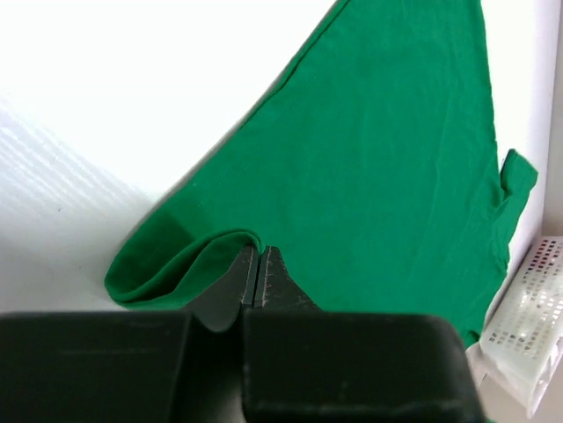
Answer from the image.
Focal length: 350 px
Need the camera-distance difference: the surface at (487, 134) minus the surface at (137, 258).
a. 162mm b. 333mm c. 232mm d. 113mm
c
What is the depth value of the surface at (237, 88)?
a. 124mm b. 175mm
b
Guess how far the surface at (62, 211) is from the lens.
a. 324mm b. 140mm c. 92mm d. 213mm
b
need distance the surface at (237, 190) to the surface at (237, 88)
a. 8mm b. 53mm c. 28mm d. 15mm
b
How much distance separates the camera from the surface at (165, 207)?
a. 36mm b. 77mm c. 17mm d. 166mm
d
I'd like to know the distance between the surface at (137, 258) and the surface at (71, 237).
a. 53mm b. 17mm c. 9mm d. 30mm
d
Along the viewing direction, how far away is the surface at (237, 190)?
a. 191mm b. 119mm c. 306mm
a
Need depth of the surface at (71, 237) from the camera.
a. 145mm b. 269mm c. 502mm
a
